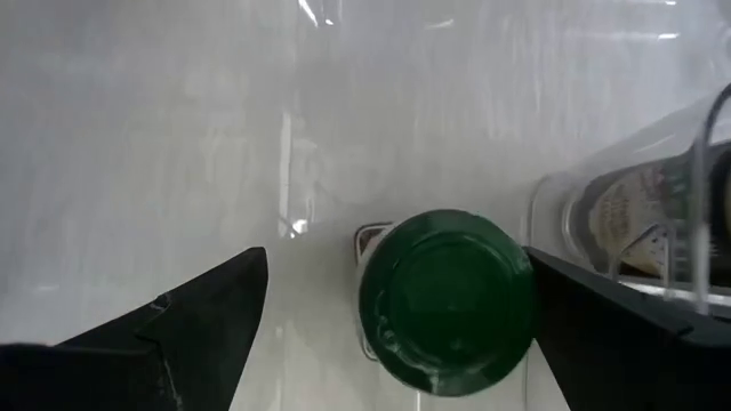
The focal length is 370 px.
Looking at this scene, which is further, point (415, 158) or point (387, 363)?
point (415, 158)

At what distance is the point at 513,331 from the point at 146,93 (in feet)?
0.685

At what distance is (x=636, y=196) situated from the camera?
0.485 ft

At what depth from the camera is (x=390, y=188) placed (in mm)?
202

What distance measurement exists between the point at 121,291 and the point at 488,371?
0.182m

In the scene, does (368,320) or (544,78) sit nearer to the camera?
(368,320)

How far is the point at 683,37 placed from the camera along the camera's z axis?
22.8 cm

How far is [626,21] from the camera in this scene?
226 millimetres

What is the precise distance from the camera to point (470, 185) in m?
0.206

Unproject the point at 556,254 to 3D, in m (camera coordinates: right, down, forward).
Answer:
(0.107, 0.027, 0.203)

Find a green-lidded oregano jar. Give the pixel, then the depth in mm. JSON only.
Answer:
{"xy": [448, 299], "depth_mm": 83}

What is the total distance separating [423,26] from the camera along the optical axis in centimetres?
21.5

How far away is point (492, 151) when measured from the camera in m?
0.210

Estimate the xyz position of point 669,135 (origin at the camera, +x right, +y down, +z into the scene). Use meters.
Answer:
(0.184, -0.042, 0.220)

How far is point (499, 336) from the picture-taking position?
83mm

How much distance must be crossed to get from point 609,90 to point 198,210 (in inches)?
9.68

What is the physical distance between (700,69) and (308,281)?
0.269m

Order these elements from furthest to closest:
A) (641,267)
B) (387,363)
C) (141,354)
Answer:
(641,267)
(387,363)
(141,354)
